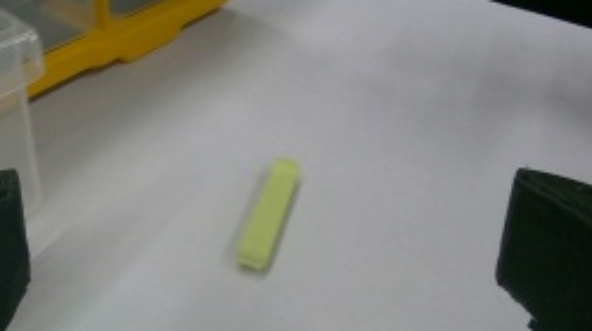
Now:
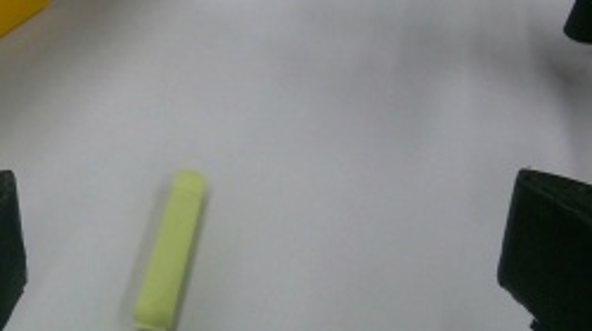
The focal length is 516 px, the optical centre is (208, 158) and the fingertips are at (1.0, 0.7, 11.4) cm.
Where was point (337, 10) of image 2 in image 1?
[422, 57]
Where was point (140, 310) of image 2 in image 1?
[243, 249]
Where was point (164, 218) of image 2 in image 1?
[264, 190]
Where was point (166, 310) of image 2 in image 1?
[263, 254]
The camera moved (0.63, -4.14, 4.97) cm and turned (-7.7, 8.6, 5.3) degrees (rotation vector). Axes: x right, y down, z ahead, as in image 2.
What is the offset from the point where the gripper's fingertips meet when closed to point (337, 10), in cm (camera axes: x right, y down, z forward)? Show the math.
In image 1: (422, 57)
Lens distortion: small
Without the rotation = (422, 57) rotated by (7.7, -8.6, -5.3) degrees = (329, -27)
Shift in y = -27 − 10 = -37 px
Pixels from centre = -27 − 158 = -185 px
Depth = (focal length × move down − pixels from centre × move ahead) ÷ shift = (516 × (-4.14) − (-185) × 4.97) ÷ (-37) = (-2136.24 − (-919.45)) ÷ (-37) = -1216.79 ÷ (-37) = 32.9 cm
Right of the camera = (x − centre x) × depth ÷ focal length = (337 − 208) × 32.9 ÷ 516 = 8.2 cm
Down from the camera = (y − centre y) × depth ÷ focal length = (10 − 158) × 32.9 ÷ 516 = -9.4 cm
Offset = (right, down, depth) − fingertips = (8.2, -9.4, 32.9) − (1.0, 0.7, 11.4) = (7.2, -10.1, 21.5) cm
Between the fingers? no
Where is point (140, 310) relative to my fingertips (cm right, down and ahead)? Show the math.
In image 1: (243, 249)
Lens distortion: small
Without the rotation = (243, 249) rotated by (7.7, -8.6, -5.3) degrees = (170, 179)
Shift in y = 179 − 310 = -131 px
Pixels from centre = 179 − 158 = 21 px
Depth = (focal length × move down − pixels from centre × move ahead) ÷ shift = (516 × (-4.14) − 21 × 4.97) ÷ (-131) = (-2136.24 − 104.37) ÷ (-131) = -2240.61 ÷ (-131) = 17.1 cm
Right of the camera = (x − centre x) × depth ÷ focal length = (140 − 208) × 17.1 ÷ 516 = -2.3 cm
Down from the camera = (y − centre y) × depth ÷ focal length = (310 − 158) × 17.1 ÷ 516 = 5.0 cm
Offset = (right, down, depth) − fingertips = (-2.3, 5.0, 17.1) − (1.0, 0.7, 11.4) = (-3.3, 4.3, 5.7) cm
Between the fingers? no
